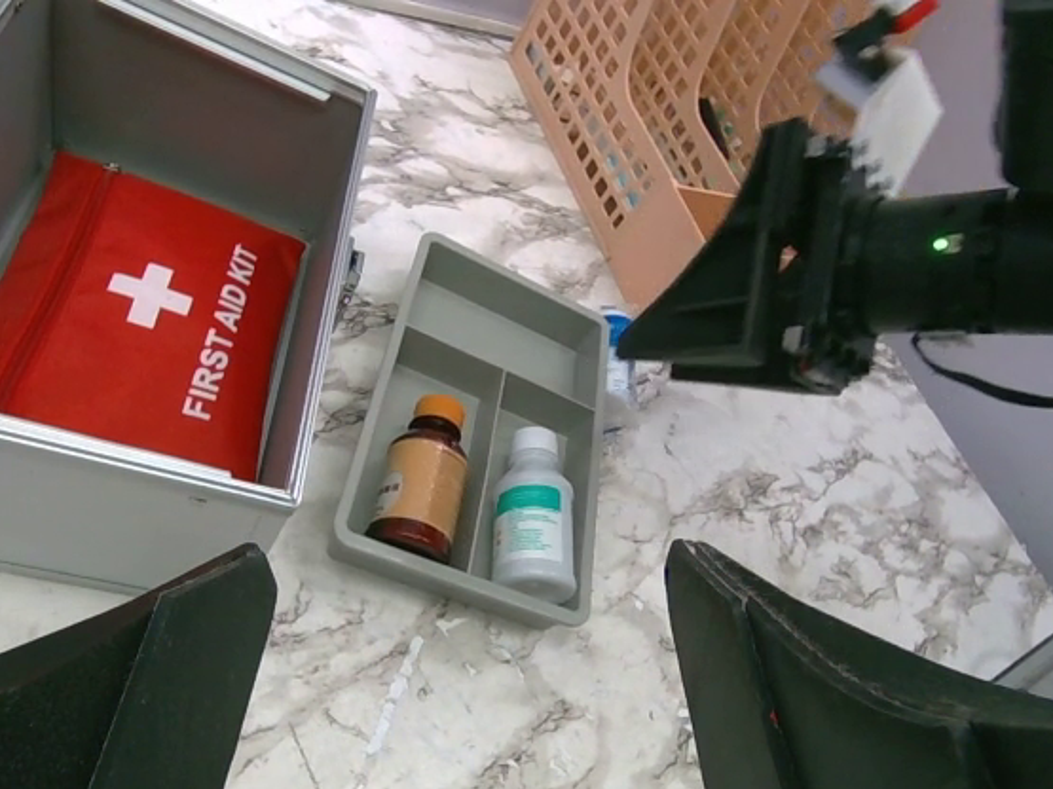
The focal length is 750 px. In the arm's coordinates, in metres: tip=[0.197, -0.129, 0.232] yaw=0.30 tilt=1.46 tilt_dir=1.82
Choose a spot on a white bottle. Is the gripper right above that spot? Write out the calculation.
White bottle: pixel (532, 516)
Spot straight below the gripper: (256, 765)
Error right in the image ≈ 0.114 m
Error up in the image ≈ 0.128 m
Image right, in the arm's axes = (cos(yaw), sin(yaw)) = (cos(0.30), sin(0.30)) = (0.955, 0.296)
Image up, in the arm's axes = (-sin(yaw), cos(yaw)) = (-0.296, 0.955)
Move = error right × image right + error up × image up = 0.114 × (0.955, 0.296) + 0.128 × (-0.296, 0.955) = (0.071, 0.156) m
Goal = tip + move = (0.197, -0.129) + (0.071, 0.156) = (0.268, 0.027) m
Length of the move = √(0.071² + 0.156²) = 0.171 m
Lined up (within 0.02 m)? 0.171 ≥ 0.02, so no
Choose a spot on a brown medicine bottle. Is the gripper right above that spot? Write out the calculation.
Brown medicine bottle: pixel (427, 463)
Spot straight below the gripper: (256, 765)
Error right in the image ≈ 0.052 m
Error up in the image ≈ 0.142 m
Image right, in the arm's axes = (cos(yaw), sin(yaw)) = (cos(0.30), sin(0.30)) = (0.955, 0.296)
Image up, in the arm's axes = (-sin(yaw), cos(yaw)) = (-0.296, 0.955)
Move = error right × image right + error up × image up = 0.052 × (0.955, 0.296) + 0.142 × (-0.296, 0.955) = (0.008, 0.151) m
Goal = tip + move = (0.197, -0.129) + (0.008, 0.151) = (0.205, 0.022) m
Length of the move = √(0.008² + 0.151²) = 0.151 m
Lined up (within 0.02 m)? 0.151 ≥ 0.02, so no
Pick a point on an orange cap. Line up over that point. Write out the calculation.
Orange cap: pixel (431, 406)
Spot straight below the gripper: (256, 765)
Error right in the image ≈ 0.057 m
Error up in the image ≈ 0.188 m
Image right, in the arm's axes = (cos(yaw), sin(yaw)) = (cos(0.30), sin(0.30)) = (0.955, 0.296)
Image up, in the arm's axes = (-sin(yaw), cos(yaw)) = (-0.296, 0.955)
Move = error right × image right + error up × image up = 0.057 × (0.955, 0.296) + 0.188 × (-0.296, 0.955) = (-0.001, 0.196) m
Goal = tip + move = (0.197, -0.129) + (-0.001, 0.196) = (0.196, 0.067) m
Length of the move = √((-0.001)² + 0.196²) = 0.196 m
Lined up before moving (within 0.02 m)? 0.196 ≥ 0.02, so no
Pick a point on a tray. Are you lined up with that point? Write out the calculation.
Tray: pixel (482, 336)
Spot straight below the gripper: (256, 765)
Error right in the image ≈ 0.101 m
Error up in the image ≈ 0.283 m
Image right, in the arm's axes = (cos(yaw), sin(yaw)) = (cos(0.30), sin(0.30)) = (0.955, 0.296)
Image up, in the arm's axes = (-sin(yaw), cos(yaw)) = (-0.296, 0.955)
Move = error right × image right + error up × image up = 0.101 × (0.955, 0.296) + 0.283 × (-0.296, 0.955) = (0.013, 0.300) m
Goal = tip + move = (0.197, -0.129) + (0.013, 0.300) = (0.210, 0.171) m
Length of the move = √(0.013² + 0.300²) = 0.300 m
Lined up (within 0.02 m)? 0.300 ≥ 0.02, so no
